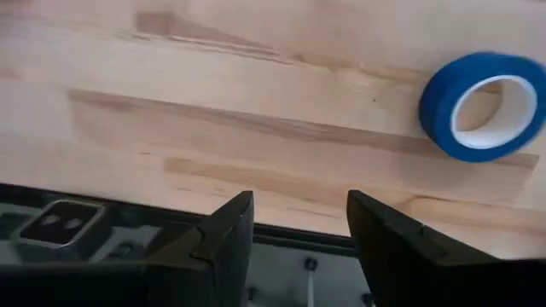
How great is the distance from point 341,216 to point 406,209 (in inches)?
2.04

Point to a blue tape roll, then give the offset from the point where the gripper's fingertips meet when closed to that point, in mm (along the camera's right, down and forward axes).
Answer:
[482, 94], offset (122, -57, 67)

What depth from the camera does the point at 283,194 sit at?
8.88 inches

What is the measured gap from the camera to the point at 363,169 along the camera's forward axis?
20.9cm

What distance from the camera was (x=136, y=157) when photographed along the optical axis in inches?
8.72

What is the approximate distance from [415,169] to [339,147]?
6.1 cm

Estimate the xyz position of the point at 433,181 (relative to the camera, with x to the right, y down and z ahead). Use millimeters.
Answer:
(119, 21, 209)

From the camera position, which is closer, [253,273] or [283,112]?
[283,112]

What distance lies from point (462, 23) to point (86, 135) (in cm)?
27.4

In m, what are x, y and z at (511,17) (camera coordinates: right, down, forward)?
(0.135, -0.079, 0.158)

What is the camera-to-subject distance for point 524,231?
223 millimetres

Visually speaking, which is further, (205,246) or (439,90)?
(439,90)

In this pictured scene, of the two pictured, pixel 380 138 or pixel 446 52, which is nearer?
pixel 446 52

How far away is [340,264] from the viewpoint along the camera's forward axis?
24.9 centimetres

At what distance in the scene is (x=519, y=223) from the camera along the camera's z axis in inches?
8.67

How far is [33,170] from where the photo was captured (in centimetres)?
23.7

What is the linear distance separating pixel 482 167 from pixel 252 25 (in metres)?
0.19

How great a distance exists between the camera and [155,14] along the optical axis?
0.17 meters
